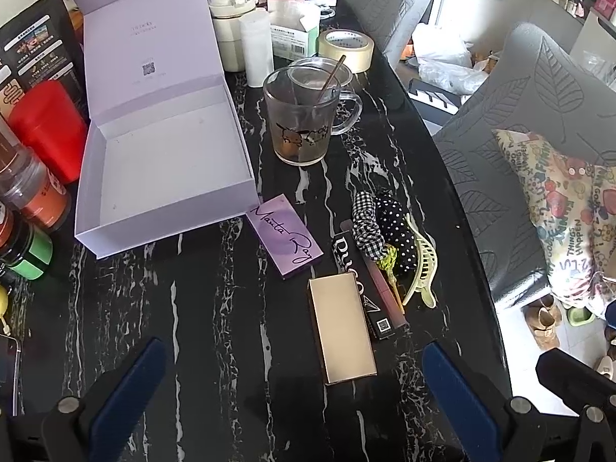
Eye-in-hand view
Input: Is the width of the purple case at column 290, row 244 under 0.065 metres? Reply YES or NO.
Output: YES.
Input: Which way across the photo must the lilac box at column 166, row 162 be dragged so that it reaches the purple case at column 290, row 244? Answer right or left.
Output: Right.
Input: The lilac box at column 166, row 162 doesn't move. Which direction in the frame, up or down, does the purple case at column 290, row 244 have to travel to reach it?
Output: Up.
